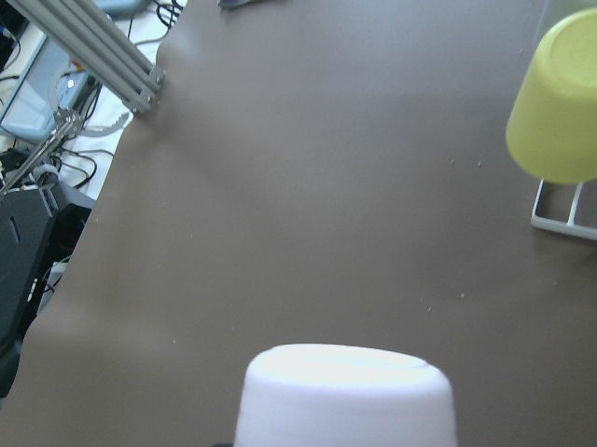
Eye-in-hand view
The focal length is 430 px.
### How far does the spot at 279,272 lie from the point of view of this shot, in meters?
0.434

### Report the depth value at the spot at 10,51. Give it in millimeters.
1074

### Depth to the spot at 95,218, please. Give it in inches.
22.6

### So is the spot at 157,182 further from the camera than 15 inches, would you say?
Yes.

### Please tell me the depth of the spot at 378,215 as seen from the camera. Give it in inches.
16.4

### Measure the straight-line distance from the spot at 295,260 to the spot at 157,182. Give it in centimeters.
23.4

